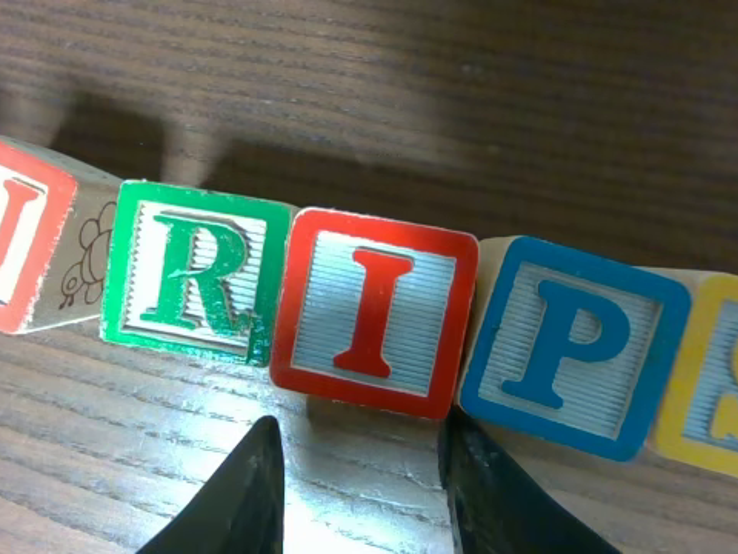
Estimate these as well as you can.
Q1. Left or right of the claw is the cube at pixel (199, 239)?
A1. left

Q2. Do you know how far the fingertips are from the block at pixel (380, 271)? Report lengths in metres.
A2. 0.039

